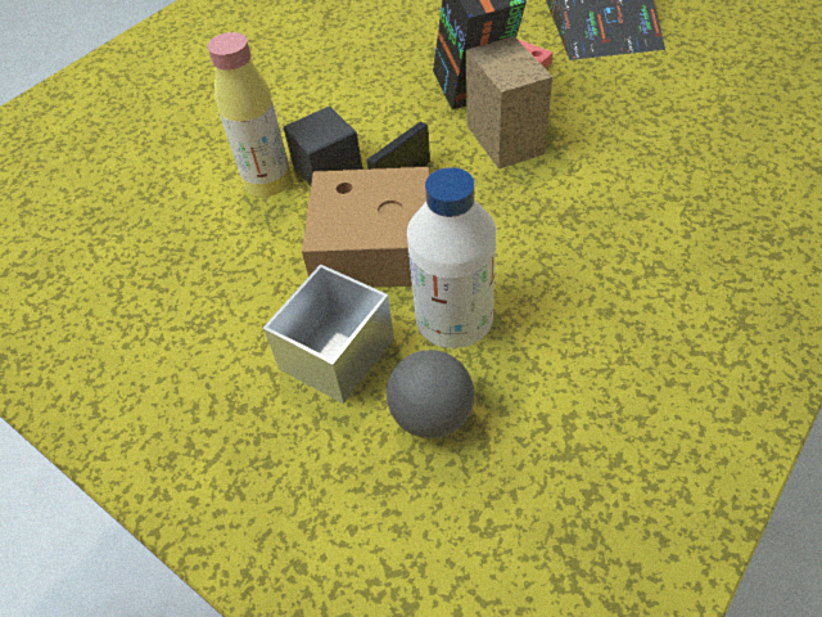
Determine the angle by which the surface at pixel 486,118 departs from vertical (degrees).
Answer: 0
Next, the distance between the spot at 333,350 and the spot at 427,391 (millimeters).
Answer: 111
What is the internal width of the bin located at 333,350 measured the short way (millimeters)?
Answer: 54
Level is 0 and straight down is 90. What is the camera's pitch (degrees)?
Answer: 52
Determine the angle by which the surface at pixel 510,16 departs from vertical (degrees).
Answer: 19
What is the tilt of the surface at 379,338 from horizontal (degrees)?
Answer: 90
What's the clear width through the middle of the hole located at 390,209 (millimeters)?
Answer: 20
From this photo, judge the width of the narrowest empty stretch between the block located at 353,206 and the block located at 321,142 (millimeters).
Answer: 20
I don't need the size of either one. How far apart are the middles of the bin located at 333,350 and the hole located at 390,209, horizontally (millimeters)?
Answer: 110
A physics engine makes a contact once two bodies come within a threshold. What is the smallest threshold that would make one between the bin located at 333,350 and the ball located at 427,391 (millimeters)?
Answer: 30
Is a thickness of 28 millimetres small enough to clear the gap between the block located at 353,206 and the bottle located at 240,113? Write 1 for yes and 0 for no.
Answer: 1
